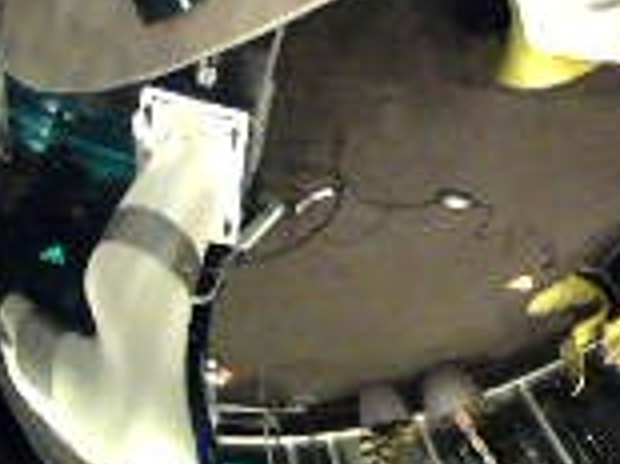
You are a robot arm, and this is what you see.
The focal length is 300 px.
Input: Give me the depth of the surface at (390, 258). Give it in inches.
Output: 60.9 inches, roughly.
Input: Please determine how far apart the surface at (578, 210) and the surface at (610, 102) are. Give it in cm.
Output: Roughly 75.3 centimetres in a straight line.
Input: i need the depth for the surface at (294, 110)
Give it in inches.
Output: 41.5 inches or so.
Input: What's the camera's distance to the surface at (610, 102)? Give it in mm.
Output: Its depth is about 819 millimetres.
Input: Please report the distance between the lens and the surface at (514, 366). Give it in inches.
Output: Roughly 117.8 inches.
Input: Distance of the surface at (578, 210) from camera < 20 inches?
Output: no
